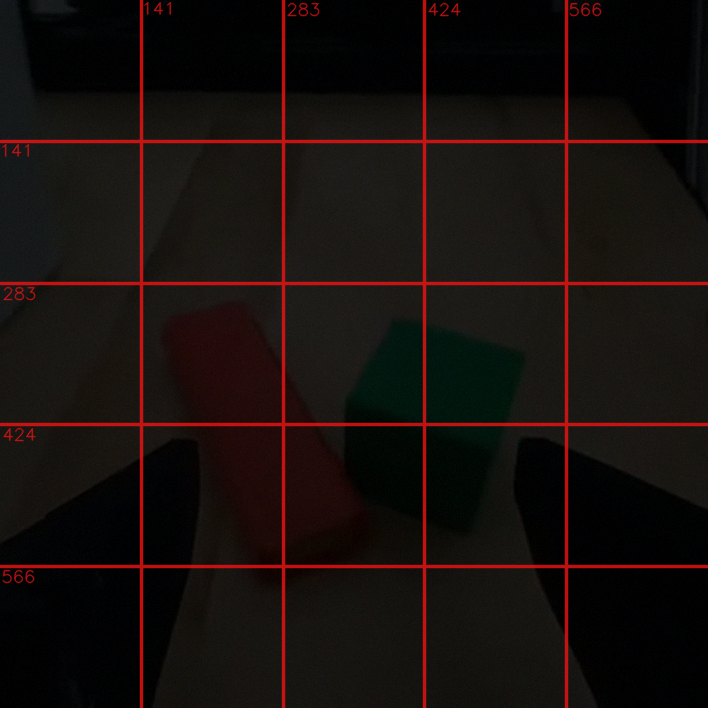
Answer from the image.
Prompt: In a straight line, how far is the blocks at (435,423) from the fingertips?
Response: 2 cm

